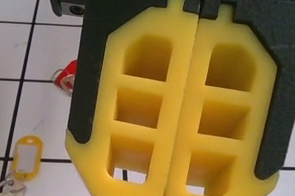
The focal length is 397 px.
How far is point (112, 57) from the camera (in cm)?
9.1
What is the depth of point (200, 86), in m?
0.090
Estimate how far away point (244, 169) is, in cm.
9.0
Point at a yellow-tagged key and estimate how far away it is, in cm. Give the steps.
Position in the image: (26, 157)
Endpoints: (13, 156), (40, 160)
Size in pixels = √((40 − 13)² + (160 − 156)²) = 27 px
True size ≈ 2.3 cm
Distance from the camera = focal length × true size ÷ size in pixels = 397 × 2.3 ÷ 27 = 33.8 cm
